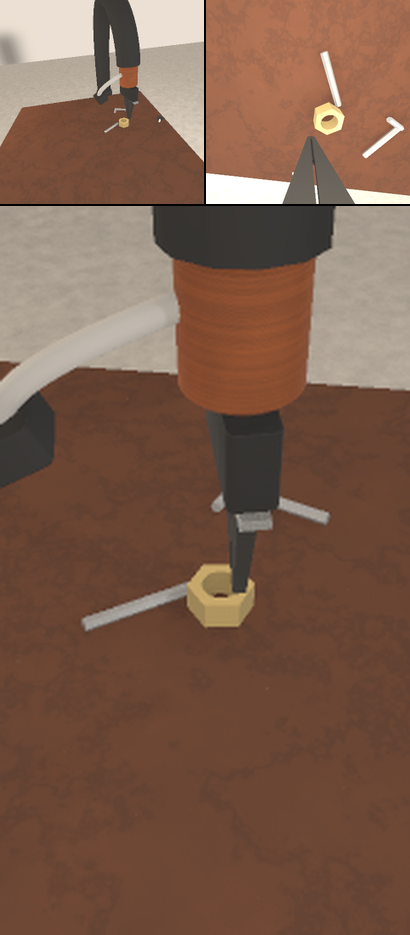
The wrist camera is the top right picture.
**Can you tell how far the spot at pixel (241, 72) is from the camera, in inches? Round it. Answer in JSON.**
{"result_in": 6}

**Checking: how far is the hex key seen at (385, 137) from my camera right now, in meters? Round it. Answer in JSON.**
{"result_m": 0.21}

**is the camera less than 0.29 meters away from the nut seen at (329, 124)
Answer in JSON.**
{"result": true}

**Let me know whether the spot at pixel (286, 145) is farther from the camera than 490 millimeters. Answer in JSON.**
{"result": false}

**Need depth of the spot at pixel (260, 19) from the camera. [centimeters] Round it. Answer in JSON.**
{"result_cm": 13}

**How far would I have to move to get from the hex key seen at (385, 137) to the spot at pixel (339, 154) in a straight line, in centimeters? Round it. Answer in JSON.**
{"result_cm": 8}

